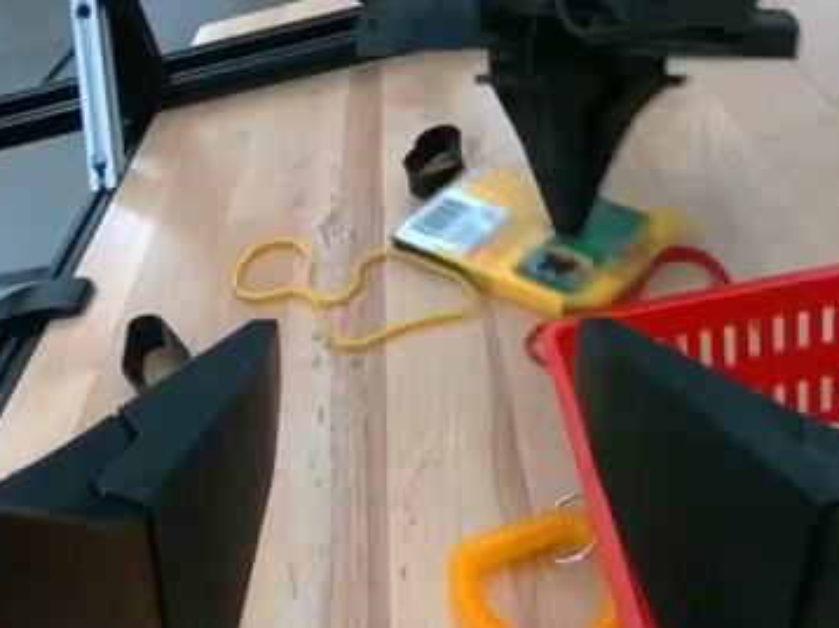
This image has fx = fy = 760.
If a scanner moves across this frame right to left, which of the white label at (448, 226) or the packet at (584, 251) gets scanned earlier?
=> the packet
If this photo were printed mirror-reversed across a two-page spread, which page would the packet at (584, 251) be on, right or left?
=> left
